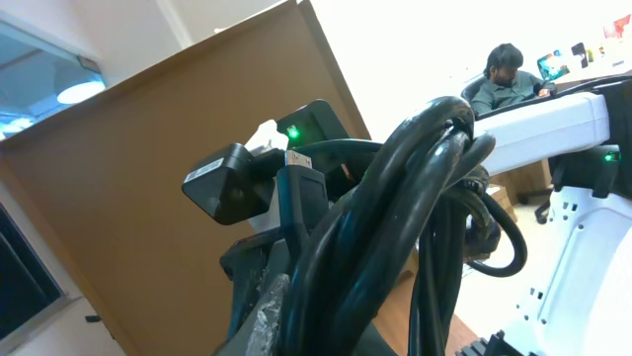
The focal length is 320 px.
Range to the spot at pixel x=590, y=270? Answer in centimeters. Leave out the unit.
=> 35.2
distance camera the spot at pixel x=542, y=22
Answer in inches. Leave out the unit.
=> 99.1
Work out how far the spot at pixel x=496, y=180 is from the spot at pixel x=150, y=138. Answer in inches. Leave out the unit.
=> 98.4
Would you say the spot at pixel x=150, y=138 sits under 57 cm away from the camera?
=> Nope
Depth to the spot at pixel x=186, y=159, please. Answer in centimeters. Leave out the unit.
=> 81.3
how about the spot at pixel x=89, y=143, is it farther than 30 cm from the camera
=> Yep
